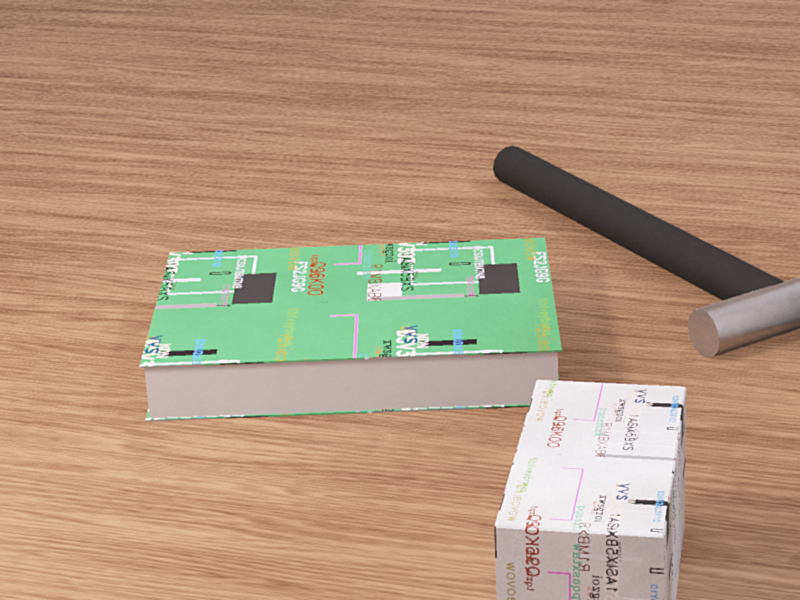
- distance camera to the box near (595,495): 82.3 cm
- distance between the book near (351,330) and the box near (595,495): 27.7 cm
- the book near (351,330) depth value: 107.3 cm
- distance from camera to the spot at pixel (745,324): 108.9 cm
